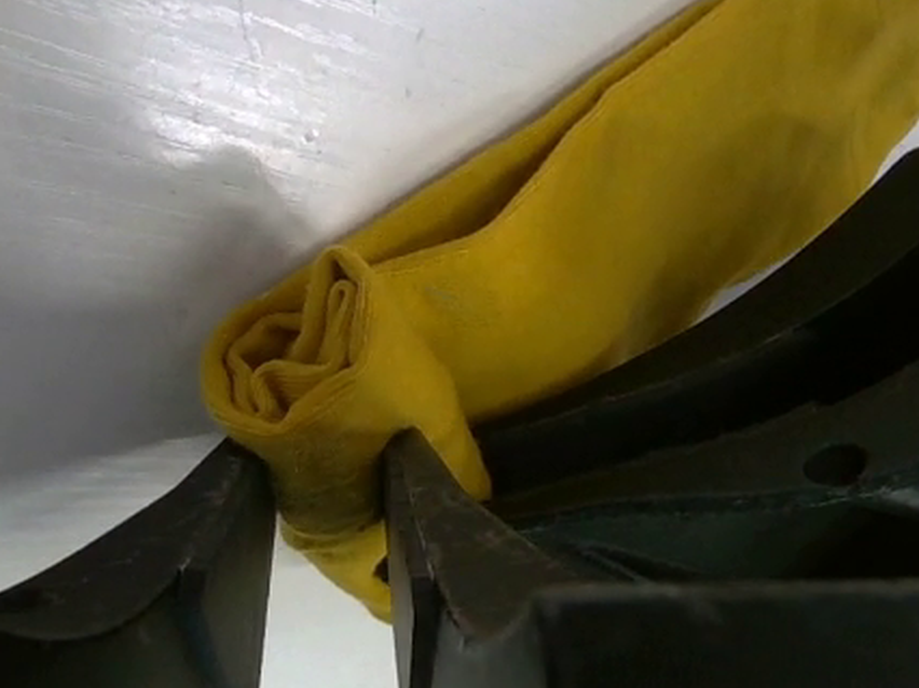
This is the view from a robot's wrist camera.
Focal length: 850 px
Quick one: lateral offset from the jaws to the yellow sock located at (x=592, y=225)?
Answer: 51 mm to the right
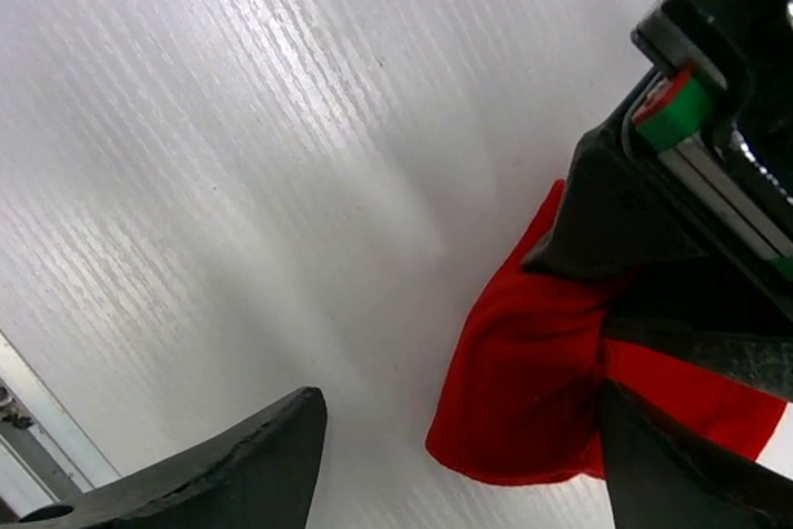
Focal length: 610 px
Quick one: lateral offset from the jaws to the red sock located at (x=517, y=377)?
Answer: 14 mm to the right
